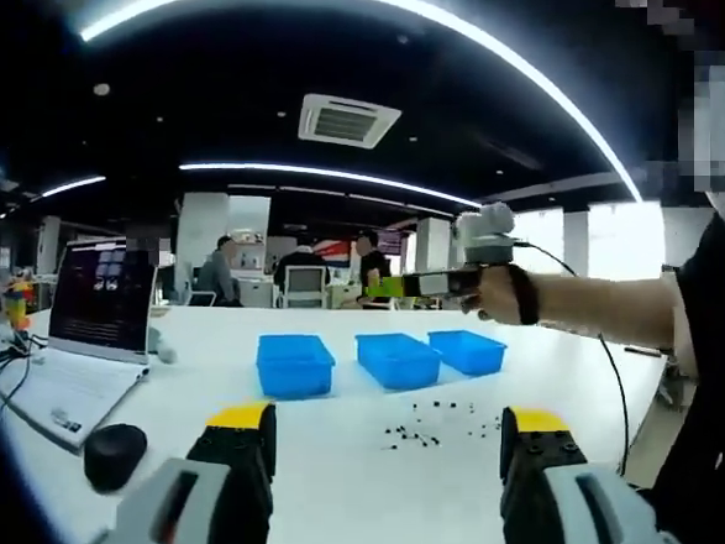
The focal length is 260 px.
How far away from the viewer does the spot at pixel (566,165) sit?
The camera sees the spot at pixel (566,165) at a depth of 2.588 metres.

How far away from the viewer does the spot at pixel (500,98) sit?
The camera sees the spot at pixel (500,98) at a depth of 1.775 metres.

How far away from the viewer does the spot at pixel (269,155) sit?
The camera sees the spot at pixel (269,155) at a depth of 3.268 metres.

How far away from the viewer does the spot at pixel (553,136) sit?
The camera sees the spot at pixel (553,136) at a depth of 2.090 metres.

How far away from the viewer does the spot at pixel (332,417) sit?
The camera sees the spot at pixel (332,417) at a depth of 0.301 metres.

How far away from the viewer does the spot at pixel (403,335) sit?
The camera sees the spot at pixel (403,335) at a depth of 0.566 metres.

